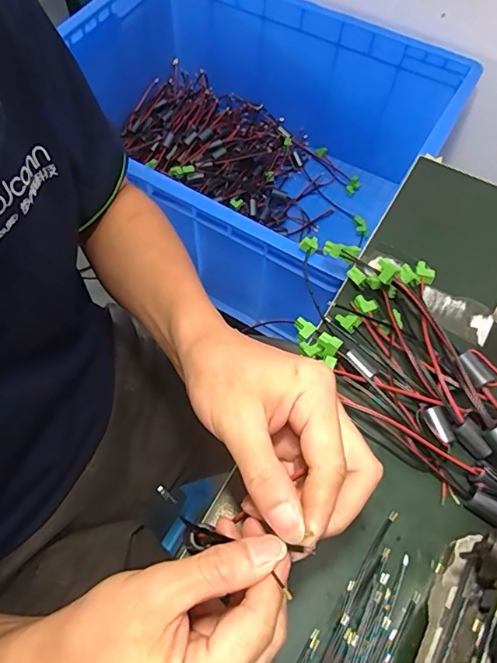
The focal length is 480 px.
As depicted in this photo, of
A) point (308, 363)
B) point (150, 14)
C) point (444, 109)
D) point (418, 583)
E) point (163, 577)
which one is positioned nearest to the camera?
point (163, 577)

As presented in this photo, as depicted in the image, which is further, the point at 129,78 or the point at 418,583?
the point at 129,78

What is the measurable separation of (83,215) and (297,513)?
275 mm

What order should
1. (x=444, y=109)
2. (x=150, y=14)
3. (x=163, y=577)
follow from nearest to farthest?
(x=163, y=577) < (x=444, y=109) < (x=150, y=14)

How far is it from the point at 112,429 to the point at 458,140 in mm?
702

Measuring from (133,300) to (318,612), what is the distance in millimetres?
258

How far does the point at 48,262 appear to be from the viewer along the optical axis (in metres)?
0.34

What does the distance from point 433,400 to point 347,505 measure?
0.520 ft

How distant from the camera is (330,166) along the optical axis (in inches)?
32.98

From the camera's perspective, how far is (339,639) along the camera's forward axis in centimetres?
31.9

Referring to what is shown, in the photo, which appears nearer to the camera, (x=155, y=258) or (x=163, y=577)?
(x=163, y=577)

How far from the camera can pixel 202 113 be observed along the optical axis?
0.83 m

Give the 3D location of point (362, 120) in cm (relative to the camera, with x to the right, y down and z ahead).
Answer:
(18.2, -34.1, 77.1)

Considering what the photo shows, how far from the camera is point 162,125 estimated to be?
801mm

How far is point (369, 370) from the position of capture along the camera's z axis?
39.1cm

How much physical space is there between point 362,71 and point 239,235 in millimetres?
370

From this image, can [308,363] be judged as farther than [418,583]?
No

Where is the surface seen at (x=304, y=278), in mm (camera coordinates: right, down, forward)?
(60, -59, 524)

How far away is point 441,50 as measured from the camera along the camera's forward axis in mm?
641

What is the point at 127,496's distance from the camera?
51.3cm

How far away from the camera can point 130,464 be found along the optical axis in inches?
20.27

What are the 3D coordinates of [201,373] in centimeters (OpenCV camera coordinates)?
(-2.8, 2.4, 27.9)

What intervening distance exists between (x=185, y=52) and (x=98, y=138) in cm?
59.2
